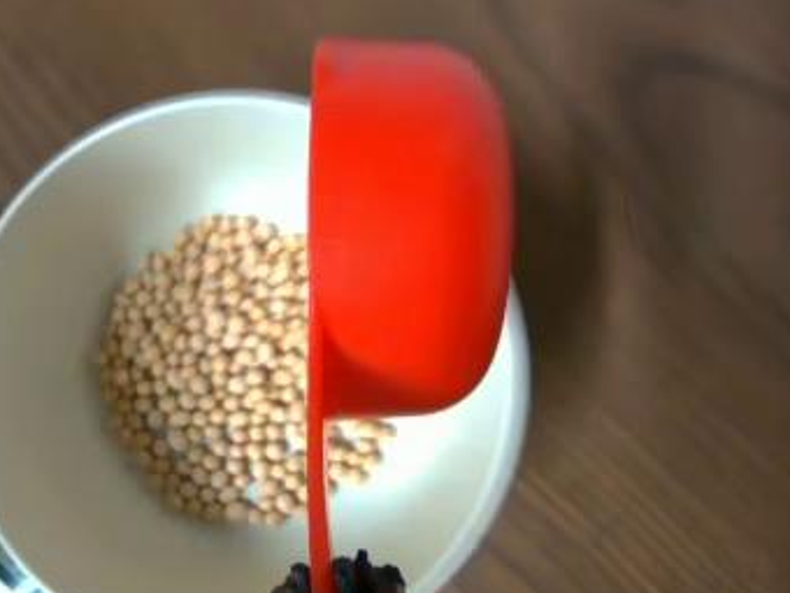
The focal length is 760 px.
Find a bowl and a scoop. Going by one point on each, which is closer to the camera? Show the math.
Bowl: at (170, 577), depth ≈ 25.2 cm
Scoop: at (407, 166), depth ≈ 9.7 cm
Depths: 9.7 < 25.2
Answer: scoop
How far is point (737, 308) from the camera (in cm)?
32.1
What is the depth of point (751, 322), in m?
0.321
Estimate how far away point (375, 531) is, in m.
0.259
